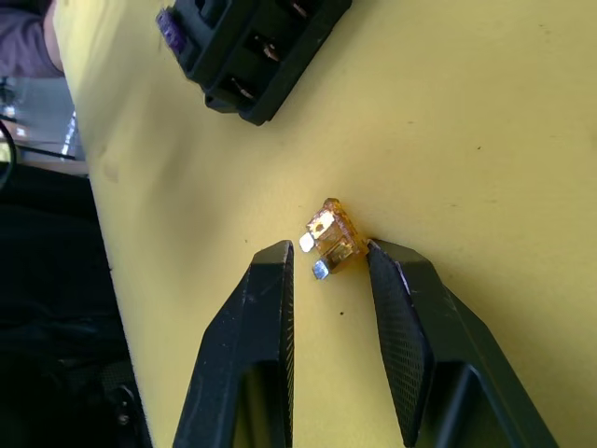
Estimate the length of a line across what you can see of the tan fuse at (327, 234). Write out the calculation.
Actual size ~ 1.6 cm
Edges: (316, 215), (344, 262)
Size in pixels = sqrt((344 - 316)**2 + (262 - 215)**2) = 55 px
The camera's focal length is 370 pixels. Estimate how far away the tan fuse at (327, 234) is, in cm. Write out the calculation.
Distance = focal length * actual size / size in pixels = 370 * 1.6 / 55 = 10.8 cm
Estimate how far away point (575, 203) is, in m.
0.068
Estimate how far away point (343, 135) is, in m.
0.108
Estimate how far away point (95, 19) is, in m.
0.316
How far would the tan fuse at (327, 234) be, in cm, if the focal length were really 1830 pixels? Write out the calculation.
Distance = focal length * actual size / size in pixels = 1830 * 1.6 / 55 = 53.2 cm
